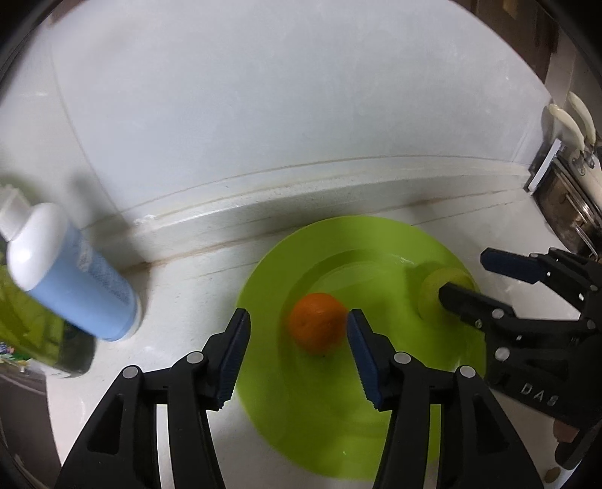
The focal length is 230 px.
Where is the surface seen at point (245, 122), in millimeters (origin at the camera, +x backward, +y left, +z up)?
(-141, 37, 95)

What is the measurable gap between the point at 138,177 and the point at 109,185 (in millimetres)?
29

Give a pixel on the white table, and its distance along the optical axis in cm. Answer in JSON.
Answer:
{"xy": [181, 293], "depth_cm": 18.7}

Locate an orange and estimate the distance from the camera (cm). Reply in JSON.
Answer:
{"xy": [318, 324], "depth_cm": 13.6}

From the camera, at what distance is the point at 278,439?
0.111 m

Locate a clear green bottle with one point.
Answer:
(23,320)

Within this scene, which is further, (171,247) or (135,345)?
(171,247)

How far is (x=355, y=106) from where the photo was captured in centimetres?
15.3

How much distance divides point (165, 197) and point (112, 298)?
9.4 cm

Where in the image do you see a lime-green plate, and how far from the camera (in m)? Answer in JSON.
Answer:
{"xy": [263, 271], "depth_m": 0.177}

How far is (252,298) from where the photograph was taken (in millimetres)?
165

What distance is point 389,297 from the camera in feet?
0.600

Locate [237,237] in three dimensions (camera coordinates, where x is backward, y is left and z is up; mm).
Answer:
(-215, 58, 17)

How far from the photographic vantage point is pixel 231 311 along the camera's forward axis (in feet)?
0.589

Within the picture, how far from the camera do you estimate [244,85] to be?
0.387 ft

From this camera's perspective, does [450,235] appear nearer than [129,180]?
No

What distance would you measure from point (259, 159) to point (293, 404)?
18.2 cm

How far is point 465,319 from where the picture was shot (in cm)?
10.5

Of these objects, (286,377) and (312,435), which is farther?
(286,377)

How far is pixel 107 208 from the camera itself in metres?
0.149

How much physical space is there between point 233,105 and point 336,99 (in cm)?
7.6
